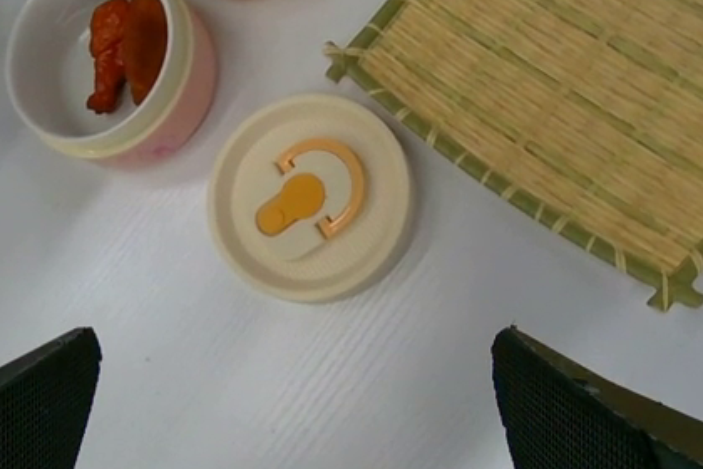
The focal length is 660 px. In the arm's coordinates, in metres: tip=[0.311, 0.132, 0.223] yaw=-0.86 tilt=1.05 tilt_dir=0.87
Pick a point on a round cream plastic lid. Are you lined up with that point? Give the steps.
Round cream plastic lid: at (310, 196)
Where the gripper would land if lowered straight down: (400, 349)
Offset right in the image ≈ -0.046 m
Offset up in the image ≈ 0.082 m
Image right, in the arm's axes = (cos(yaw), sin(yaw)) = (cos(-0.86), sin(-0.86)) = (0.652, -0.758)
Image up, in the arm's axes = (-sin(yaw), cos(yaw)) = (0.758, 0.652)
Move = offset right * image right + offset up * image up = -0.046 * (0.652, -0.758) + 0.082 * (0.758, 0.652) = (0.032, 0.088) m
New position = tip + move = (0.311, 0.132) + (0.032, 0.088) = (0.343, 0.220) m
Length of the move = sqrt(0.032^2 + 0.088^2) = 0.094 m
Lined up (within 0.02 m)? 0.094 >= 0.02, so no
